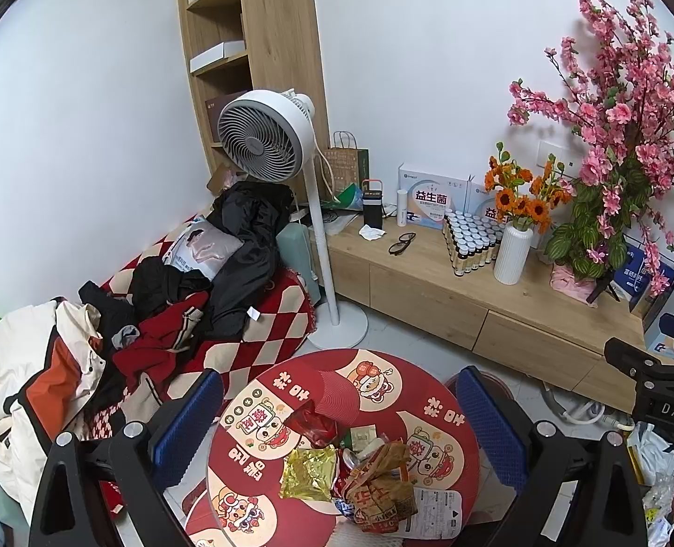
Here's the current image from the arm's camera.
1. Measured from the camera, is the crumpled orange-and-brown snack wrapper at 381,490 farther than point 498,239? Return JSON.
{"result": false}
2. If I'm looking through this camera, how far away is the white pedestal fan at 269,135 in centimeters? Return JSON.
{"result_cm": 63.8}
3. Give me the range from the camera to the red foil wrapper at 314,424. Use centimeters. Return JSON.
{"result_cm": 52.8}
4. Next, the distance between the checkered red blanket at 265,340 and the crumpled orange-and-brown snack wrapper at 381,490. Use centimeters. Return JSON.
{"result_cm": 76.5}
5. How far is the gold foil wrapper at 307,473 from me, looking through this camera in centimeters? Return JSON.
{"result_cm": 42.6}
